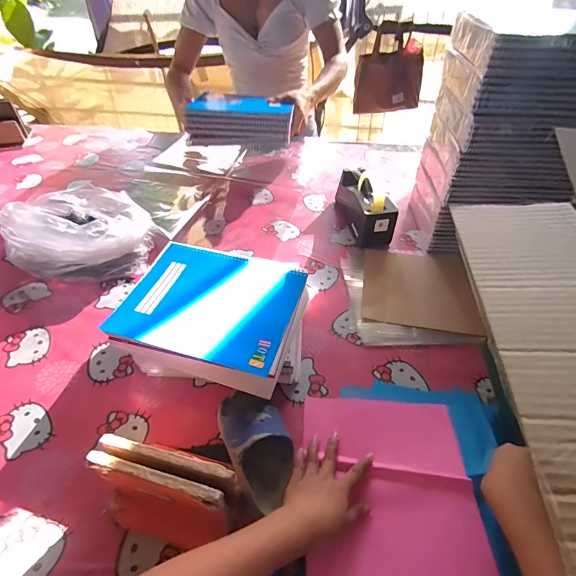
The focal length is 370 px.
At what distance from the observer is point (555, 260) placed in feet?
1.224

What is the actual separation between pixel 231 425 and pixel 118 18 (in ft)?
5.975

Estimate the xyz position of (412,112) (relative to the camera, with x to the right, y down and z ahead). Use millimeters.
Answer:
(566, -800, 1683)

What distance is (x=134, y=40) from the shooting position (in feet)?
5.668

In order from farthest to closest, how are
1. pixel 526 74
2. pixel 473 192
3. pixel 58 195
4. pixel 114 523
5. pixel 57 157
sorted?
pixel 57 157 → pixel 58 195 → pixel 473 192 → pixel 526 74 → pixel 114 523

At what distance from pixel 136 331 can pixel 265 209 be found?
0.523 metres

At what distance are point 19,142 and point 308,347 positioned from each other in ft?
3.837

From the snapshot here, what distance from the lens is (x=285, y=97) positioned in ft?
3.086

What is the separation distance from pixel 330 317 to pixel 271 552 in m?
0.404

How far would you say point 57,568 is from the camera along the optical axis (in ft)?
1.385

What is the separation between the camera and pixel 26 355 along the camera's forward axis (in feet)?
2.048

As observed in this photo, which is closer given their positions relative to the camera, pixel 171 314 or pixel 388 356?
pixel 171 314

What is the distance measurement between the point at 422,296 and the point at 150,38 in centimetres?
172.5

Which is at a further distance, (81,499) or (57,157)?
(57,157)

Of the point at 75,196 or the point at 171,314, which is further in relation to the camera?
the point at 75,196

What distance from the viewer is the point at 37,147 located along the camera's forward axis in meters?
1.183

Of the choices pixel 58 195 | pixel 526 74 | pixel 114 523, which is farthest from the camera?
pixel 58 195

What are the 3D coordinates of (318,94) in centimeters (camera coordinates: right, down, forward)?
(8.4, -53.2, 101.5)

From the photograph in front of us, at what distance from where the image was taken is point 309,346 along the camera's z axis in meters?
0.643

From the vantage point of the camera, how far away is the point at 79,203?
0.859 m

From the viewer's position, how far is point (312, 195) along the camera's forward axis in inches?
38.82

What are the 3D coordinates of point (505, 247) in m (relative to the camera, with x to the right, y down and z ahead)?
(0.233, -0.044, 0.396)

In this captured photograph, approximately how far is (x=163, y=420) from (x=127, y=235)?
0.371 meters
